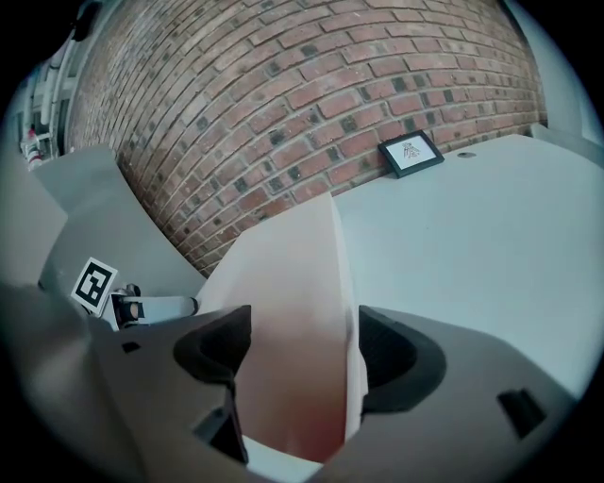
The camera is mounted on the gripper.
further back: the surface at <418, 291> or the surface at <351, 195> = surface at <351, 195>
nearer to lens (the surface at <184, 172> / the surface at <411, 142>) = surface at <411, 142>
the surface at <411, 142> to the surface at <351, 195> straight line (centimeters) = 23.3
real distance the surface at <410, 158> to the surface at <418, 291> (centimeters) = 34.7
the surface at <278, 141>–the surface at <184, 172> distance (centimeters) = 35.7
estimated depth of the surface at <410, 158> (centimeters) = 28.7
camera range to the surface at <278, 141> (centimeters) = 34.3
